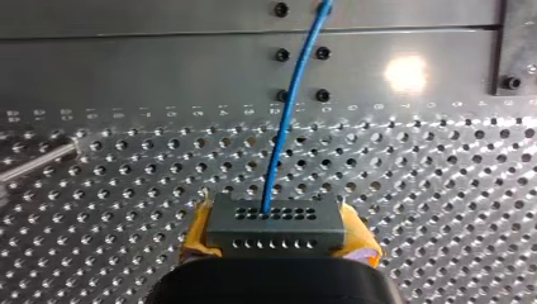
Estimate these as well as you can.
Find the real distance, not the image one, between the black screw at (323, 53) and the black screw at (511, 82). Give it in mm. About 140 millimetres, straight-line.
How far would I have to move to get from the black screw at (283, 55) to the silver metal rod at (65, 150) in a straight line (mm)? I'd say 176 millimetres.
